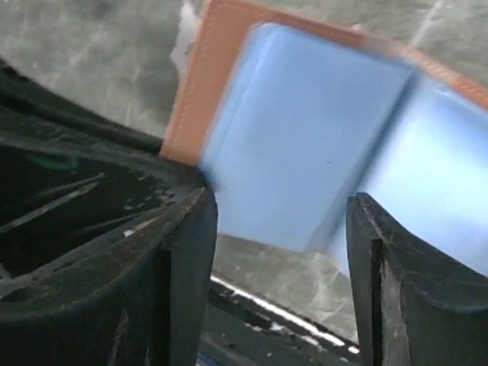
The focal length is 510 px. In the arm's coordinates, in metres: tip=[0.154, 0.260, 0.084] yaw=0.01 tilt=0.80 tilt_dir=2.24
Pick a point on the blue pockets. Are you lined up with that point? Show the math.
Blue pockets: at (395, 144)
Spot straight below the gripper: (367, 151)
Offset right in the image: about 0.009 m
Offset up in the image: about 0.003 m
Image right, in the arm's axes = (cos(yaw), sin(yaw)) = (cos(0.01), sin(0.01)) = (1.000, 0.010)
Image up, in the arm's axes = (-sin(yaw), cos(yaw)) = (-0.010, 1.000)
Move = offset right * image right + offset up * image up = 0.009 * (1.000, 0.010) + 0.003 * (-0.010, 1.000) = (0.009, 0.003) m
New position = tip + move = (0.154, 0.260) + (0.009, 0.003) = (0.163, 0.263) m
Length of the move = sqrt(0.009^2 + 0.003^2) = 0.009 m
Lined up (within 0.02 m)? 0.009 < 0.02, so yes
